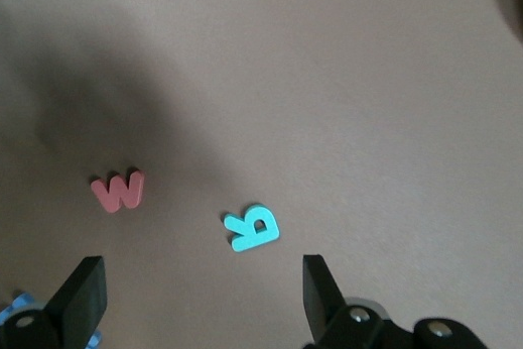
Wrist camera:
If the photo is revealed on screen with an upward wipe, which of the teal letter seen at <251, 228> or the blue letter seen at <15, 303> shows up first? the blue letter
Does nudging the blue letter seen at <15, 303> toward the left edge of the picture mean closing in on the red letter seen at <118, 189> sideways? no
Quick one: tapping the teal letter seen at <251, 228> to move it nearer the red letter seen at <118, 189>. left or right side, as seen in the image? right
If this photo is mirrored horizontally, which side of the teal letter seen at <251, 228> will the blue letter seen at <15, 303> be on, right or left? right
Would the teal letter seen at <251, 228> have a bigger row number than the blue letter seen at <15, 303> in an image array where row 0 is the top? no
